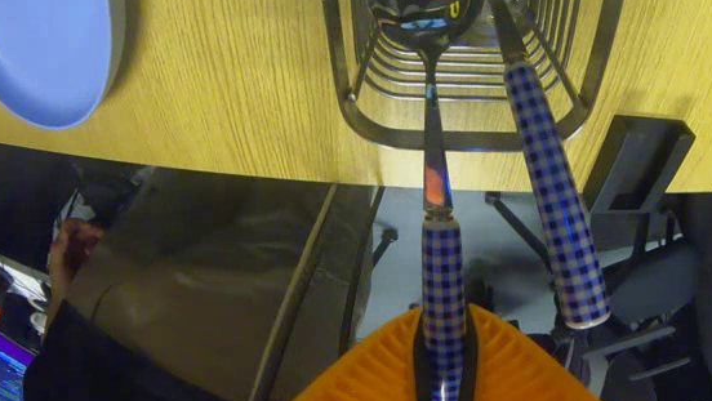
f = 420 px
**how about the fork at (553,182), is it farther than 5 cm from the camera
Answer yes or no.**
yes

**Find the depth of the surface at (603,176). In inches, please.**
9.1 in

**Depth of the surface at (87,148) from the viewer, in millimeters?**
310 mm

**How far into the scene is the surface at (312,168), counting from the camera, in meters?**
0.278 m

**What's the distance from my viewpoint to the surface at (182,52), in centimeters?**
21.7 cm

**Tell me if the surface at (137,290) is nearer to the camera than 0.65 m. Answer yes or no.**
yes

